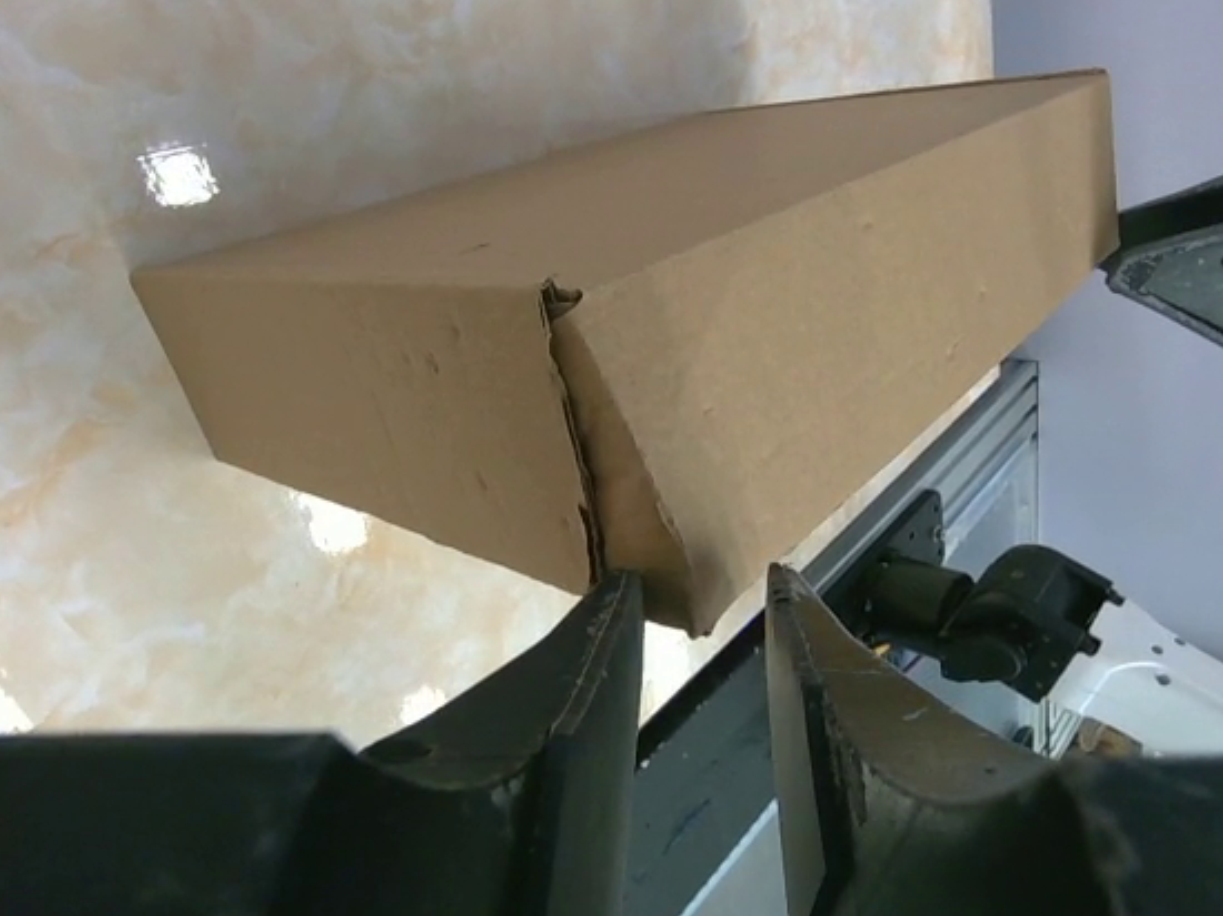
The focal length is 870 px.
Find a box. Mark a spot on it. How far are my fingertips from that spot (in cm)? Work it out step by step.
Where the fingertips would meet: pixel (701, 589), depth ≈ 14.9 cm
Box: pixel (637, 352), depth ≈ 13.3 cm
Forward = object depth − fingertip depth = 13.3 − 14.9 = -1.6 cm
Right of the fingertips ≈ -1.0 cm
Down from the fingertips ≈ -3.8 cm
Straight-line distance = √(forward² + right² + down²) = √((-1.6)² + (-1.0)² + (-3.8)²) = 4.2 cm
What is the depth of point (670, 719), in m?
0.479
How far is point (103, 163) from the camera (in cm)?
23.2
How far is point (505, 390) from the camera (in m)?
0.143
